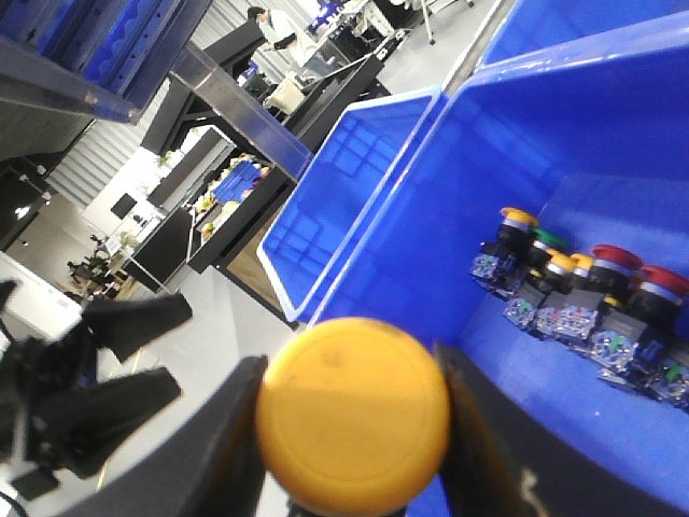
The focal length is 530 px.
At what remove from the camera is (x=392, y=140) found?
0.954 meters

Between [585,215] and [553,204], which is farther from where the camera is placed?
[553,204]

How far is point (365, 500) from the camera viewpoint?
0.090 metres

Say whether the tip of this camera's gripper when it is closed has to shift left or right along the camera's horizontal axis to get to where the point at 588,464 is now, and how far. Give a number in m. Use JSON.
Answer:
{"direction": "right", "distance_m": 0.030}

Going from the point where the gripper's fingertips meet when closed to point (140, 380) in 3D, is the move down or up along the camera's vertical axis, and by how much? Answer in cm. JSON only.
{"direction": "down", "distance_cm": 5.0}

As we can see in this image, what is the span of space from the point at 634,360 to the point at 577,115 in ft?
0.704

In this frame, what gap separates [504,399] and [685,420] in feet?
1.090

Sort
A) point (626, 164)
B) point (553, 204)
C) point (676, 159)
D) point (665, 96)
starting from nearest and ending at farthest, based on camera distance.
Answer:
1. point (665, 96)
2. point (676, 159)
3. point (626, 164)
4. point (553, 204)

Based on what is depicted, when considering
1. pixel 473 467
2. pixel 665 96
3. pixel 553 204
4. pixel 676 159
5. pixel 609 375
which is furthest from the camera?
pixel 553 204

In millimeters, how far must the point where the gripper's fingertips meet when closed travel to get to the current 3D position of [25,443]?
260

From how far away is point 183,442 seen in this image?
8.0cm

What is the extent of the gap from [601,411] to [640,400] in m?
0.032

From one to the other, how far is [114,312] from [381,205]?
31.8 centimetres

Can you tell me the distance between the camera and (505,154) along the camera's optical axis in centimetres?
56.4

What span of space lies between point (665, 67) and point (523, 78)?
13.5cm

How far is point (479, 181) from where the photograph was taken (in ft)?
1.850

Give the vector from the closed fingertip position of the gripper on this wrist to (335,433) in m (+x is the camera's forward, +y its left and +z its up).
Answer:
(-0.022, 0.004, -0.001)

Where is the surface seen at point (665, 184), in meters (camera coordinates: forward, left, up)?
(0.459, -0.278, 0.053)

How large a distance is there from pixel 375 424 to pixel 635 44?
338 mm

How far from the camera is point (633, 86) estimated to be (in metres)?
0.366

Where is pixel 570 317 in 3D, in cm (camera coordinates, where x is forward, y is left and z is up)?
(40.4, -17.3, -5.4)

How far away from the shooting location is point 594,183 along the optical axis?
1.756 feet

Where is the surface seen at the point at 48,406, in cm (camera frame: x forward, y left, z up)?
(30.9, 16.9, -9.2)

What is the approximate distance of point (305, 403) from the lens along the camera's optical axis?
0.097m

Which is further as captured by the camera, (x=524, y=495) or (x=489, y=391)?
(x=489, y=391)

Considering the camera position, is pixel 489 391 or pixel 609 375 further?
pixel 609 375

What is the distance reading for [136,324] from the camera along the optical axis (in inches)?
14.55
